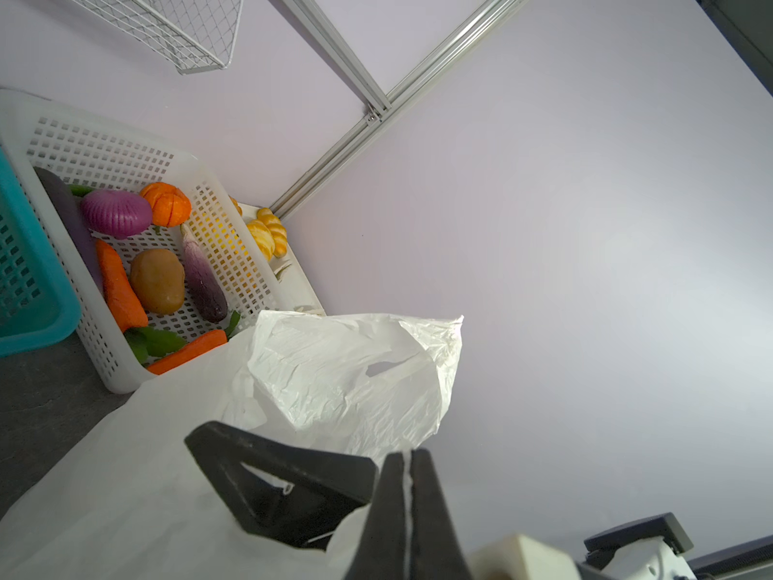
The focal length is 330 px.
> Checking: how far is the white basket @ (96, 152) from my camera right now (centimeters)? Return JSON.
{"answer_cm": 43.9}
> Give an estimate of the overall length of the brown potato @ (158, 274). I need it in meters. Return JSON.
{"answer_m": 0.083}
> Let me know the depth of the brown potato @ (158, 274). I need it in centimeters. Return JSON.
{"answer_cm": 43.3}
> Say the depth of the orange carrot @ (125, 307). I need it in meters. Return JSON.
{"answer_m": 0.391}
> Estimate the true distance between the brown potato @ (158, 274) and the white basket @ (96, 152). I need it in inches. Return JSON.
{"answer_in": 7.0}
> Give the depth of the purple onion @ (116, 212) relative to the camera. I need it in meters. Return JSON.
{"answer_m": 0.423}
